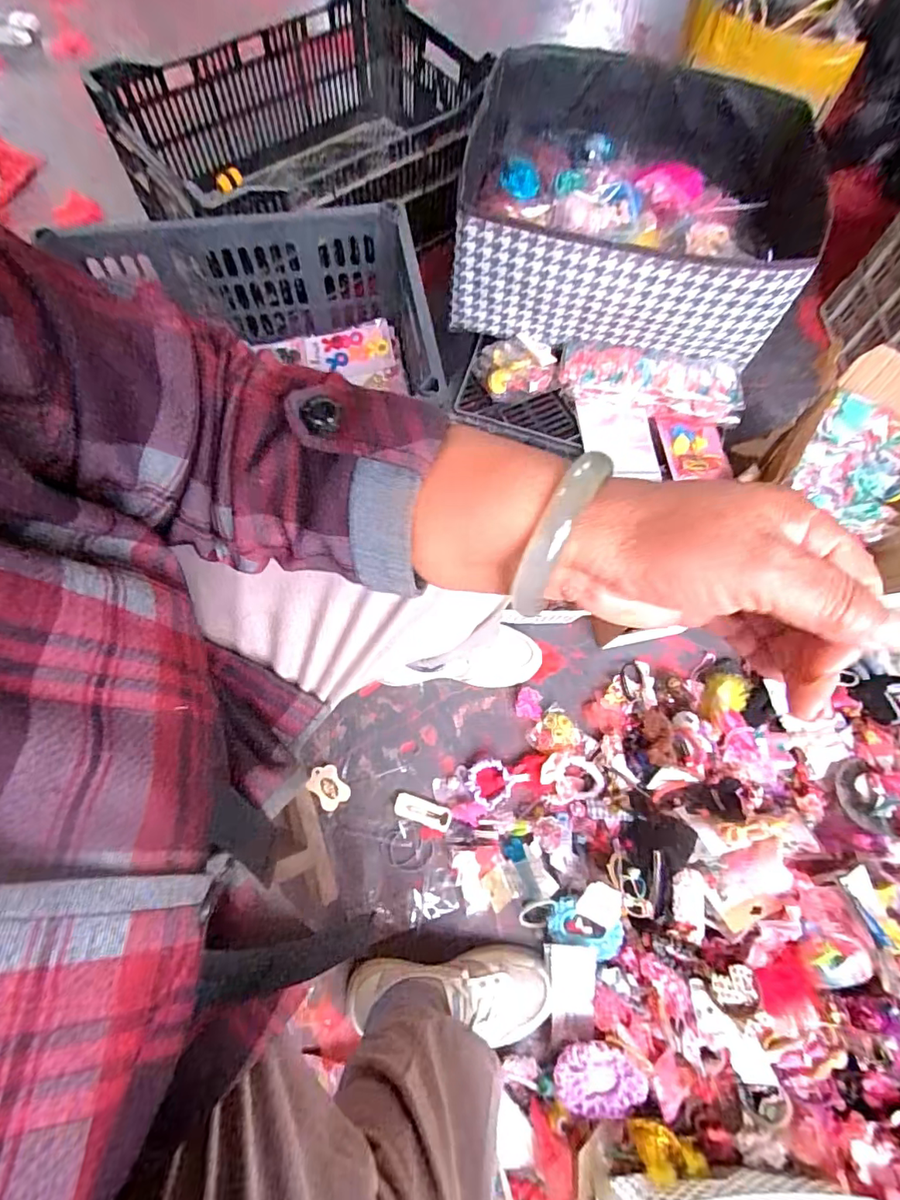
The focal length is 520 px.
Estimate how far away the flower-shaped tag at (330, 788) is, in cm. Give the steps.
Opposite edges: (313, 768), (341, 805)
Actual size ~ 6.3 cm
Size in pixels = sqrt((341 - 313)**2 + (805 - 768)**2) = 46 px
Depth = focal length * actual size / size in pixels = 520 * 6.3 / 46 = 71.2 cm
